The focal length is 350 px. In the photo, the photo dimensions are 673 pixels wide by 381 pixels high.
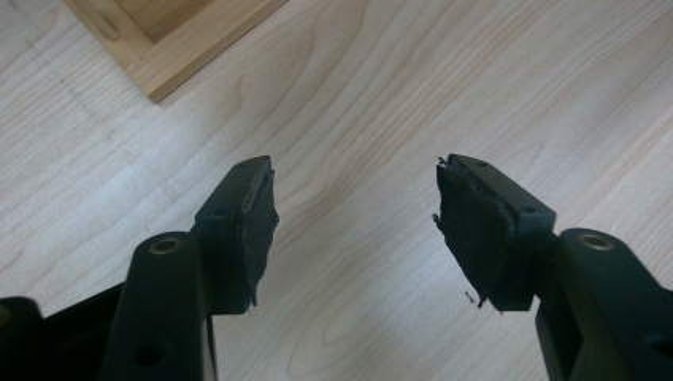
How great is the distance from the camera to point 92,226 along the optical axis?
0.168 m

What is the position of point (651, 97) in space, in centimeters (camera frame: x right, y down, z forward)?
(17.6, -5.2, 19.2)

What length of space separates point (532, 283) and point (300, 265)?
4.34 inches

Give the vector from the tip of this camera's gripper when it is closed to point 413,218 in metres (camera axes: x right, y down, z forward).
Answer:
(0.034, 0.019, 0.067)

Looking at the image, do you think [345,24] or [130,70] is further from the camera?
[345,24]

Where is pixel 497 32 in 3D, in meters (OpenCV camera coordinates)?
(0.091, -0.090, 0.195)

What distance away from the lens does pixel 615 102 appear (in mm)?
190

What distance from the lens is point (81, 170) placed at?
17.2cm

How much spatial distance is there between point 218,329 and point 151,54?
13.9cm

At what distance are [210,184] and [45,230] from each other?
82mm

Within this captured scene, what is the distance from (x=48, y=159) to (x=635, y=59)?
1.058 ft

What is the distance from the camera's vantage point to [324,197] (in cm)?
17.5

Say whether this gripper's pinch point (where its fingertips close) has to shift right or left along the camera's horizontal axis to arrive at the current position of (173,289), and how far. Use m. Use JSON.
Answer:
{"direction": "left", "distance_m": 0.034}

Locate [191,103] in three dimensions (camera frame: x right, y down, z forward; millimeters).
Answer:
(-76, -45, 180)

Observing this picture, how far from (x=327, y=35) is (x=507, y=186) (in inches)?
5.54

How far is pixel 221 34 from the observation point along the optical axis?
178 millimetres

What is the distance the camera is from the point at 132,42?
17.3cm

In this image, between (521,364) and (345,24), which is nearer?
(521,364)

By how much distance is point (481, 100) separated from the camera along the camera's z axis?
0.613 feet

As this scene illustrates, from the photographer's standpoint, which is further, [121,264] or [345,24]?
[345,24]

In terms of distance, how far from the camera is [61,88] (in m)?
0.178

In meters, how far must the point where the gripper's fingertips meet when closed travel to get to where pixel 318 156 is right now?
0.073

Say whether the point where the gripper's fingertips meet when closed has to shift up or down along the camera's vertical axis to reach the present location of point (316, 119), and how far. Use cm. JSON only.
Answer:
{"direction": "up", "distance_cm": 3.3}

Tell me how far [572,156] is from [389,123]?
0.329 feet

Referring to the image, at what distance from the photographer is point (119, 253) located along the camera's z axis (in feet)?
0.545
